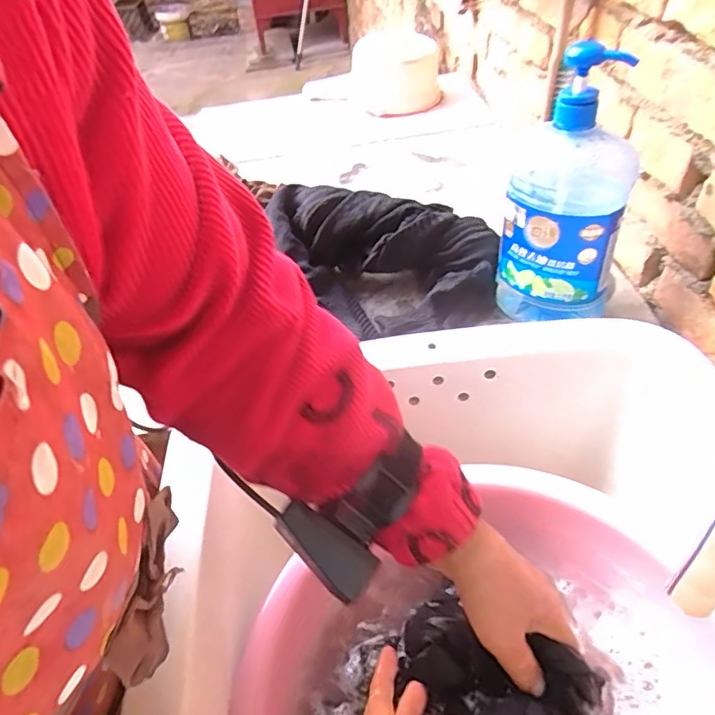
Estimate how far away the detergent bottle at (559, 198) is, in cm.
53.1
